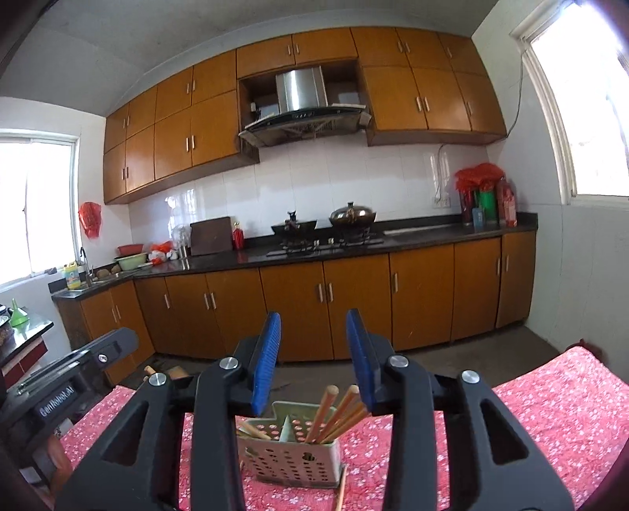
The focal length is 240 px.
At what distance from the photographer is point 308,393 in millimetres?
1235

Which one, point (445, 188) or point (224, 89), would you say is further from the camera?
point (445, 188)

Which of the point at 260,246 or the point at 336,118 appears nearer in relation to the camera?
the point at 336,118

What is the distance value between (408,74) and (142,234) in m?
2.811

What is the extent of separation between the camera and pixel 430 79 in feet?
4.080

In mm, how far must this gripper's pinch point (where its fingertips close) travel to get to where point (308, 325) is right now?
1351

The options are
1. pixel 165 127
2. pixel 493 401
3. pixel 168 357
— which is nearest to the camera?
pixel 493 401

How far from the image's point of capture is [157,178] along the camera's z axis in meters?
1.579

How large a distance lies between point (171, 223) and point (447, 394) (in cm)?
244.1

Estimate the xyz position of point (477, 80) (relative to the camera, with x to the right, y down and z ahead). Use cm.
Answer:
(127.0, -136.1, 118.1)

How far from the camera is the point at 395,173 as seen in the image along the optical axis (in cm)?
174.8

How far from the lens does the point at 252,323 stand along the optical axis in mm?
1458

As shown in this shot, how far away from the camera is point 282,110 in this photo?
4.819 feet

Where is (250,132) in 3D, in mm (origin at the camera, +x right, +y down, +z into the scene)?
(-415, -800, 1402)

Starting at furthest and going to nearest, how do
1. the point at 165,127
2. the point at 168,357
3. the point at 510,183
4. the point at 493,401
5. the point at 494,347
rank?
the point at 168,357, the point at 165,127, the point at 510,183, the point at 494,347, the point at 493,401

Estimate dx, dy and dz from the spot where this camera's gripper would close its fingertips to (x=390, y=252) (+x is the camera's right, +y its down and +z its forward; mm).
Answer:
(423, -53, 1166)

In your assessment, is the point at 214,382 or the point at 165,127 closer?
the point at 214,382

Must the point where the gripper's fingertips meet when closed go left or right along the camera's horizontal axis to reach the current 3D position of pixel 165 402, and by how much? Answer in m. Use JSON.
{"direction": "left", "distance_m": 0.047}

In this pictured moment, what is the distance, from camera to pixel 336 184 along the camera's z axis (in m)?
1.811

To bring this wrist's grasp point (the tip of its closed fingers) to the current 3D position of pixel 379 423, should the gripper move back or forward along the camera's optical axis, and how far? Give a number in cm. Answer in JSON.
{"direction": "forward", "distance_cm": 20.7}

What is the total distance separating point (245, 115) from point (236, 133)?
0.702 feet

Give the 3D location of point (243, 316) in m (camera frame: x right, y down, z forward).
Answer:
(-0.446, 0.385, 1.457)

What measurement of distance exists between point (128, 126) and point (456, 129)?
2738 millimetres

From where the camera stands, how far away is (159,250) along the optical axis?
195.2 centimetres

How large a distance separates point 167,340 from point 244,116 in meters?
1.822

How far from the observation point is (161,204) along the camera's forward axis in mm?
2015

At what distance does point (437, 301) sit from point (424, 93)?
4.572 ft
